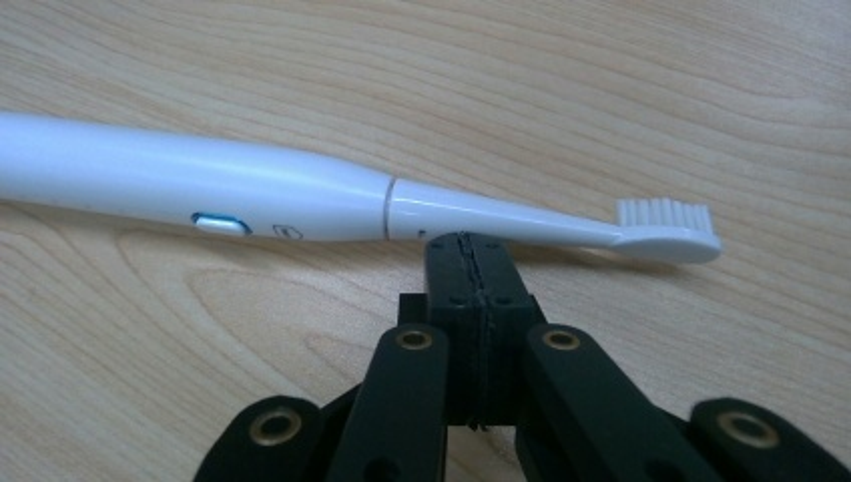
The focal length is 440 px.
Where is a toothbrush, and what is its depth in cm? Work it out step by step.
Location: (235, 187)
Opposite edges: (352, 240), (362, 167)
Size in the image = √((362 - 352)² + (240 - 167)²) = 74 px
Actual size ≈ 1.9 cm
Depth = focal length × actual size / size in the image = 440 × 1.9 / 74 = 11.3 cm
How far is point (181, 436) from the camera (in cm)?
10.6
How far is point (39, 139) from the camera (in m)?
0.11
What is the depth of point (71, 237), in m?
0.13
